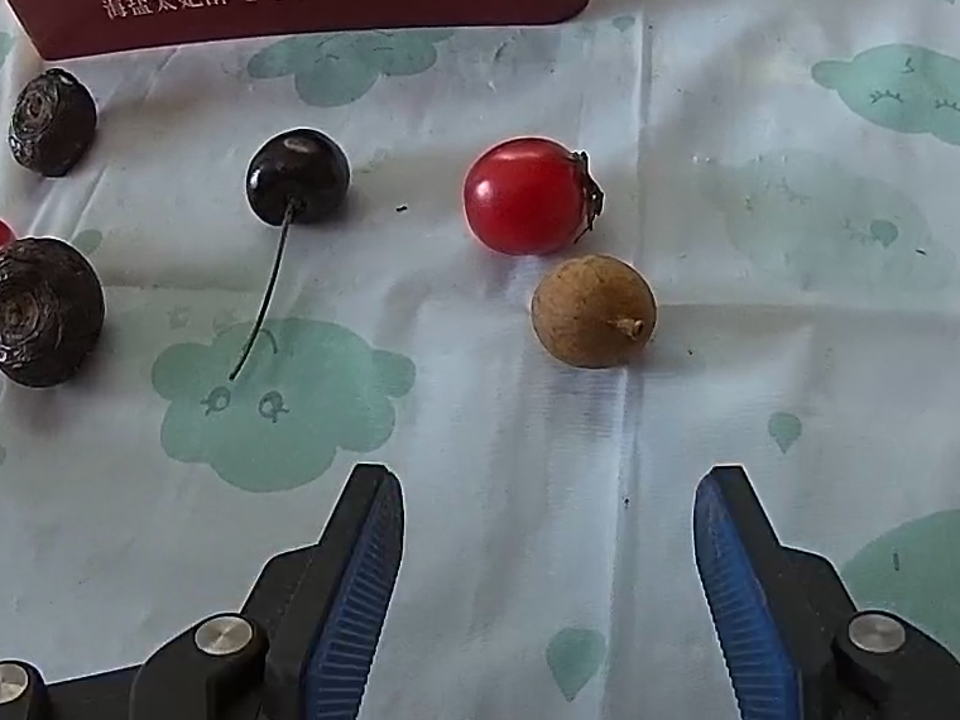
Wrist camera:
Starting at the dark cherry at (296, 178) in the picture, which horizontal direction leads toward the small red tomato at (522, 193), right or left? right
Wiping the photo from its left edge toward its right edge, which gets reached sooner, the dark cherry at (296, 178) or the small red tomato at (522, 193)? the dark cherry
